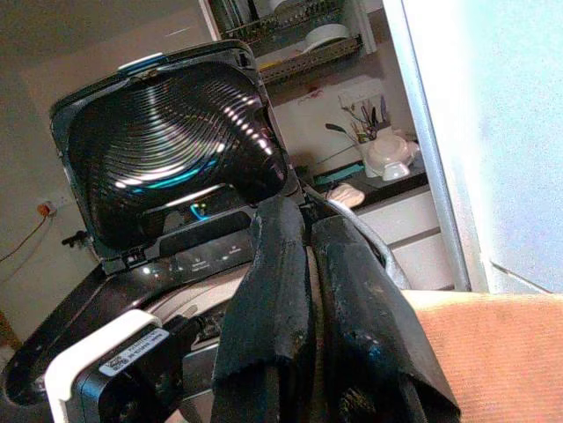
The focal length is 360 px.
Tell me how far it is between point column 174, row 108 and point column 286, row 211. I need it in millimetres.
685 mm.
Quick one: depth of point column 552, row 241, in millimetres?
256 mm.
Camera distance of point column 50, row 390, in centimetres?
13.6 cm.
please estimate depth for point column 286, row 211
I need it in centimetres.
9.0 cm.
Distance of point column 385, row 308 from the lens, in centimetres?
6.0 cm.
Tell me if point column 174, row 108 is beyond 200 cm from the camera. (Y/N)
N.
